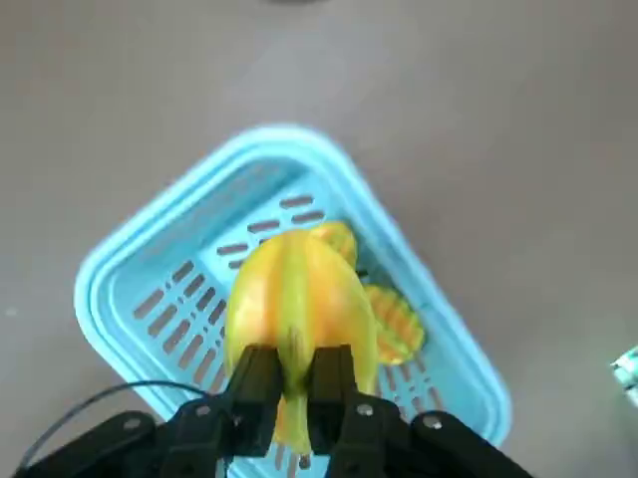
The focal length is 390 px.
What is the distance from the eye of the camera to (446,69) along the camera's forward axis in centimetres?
40.2

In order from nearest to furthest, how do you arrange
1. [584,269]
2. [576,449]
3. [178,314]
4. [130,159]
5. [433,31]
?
[178,314] < [433,31] < [130,159] < [584,269] < [576,449]

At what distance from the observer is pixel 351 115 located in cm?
41.5

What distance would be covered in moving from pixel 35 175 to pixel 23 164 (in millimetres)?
16

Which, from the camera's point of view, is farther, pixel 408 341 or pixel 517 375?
pixel 517 375

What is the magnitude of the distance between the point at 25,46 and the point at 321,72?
30.7 cm

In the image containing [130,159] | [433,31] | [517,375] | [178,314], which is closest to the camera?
[178,314]

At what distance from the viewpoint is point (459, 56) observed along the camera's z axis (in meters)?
0.399

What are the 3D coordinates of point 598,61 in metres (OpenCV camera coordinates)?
(0.289, -0.191, 0.400)

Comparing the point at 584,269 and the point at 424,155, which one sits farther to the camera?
the point at 584,269

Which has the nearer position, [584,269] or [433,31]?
[433,31]

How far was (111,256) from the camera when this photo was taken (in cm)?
27.2

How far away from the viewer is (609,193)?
0.437m

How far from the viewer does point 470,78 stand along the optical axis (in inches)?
15.92

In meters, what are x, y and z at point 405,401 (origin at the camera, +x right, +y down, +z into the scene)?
(0.086, 0.164, 0.397)

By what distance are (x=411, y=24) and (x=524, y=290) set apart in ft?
1.088

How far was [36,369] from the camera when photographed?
500 millimetres

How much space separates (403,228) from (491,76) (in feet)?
0.611

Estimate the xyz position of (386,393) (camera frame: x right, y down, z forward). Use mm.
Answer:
(70, 165, 421)

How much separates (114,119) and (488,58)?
0.405 meters

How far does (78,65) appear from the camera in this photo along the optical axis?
1.315 feet

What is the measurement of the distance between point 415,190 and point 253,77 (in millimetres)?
214

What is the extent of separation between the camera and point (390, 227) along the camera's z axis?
26.5cm
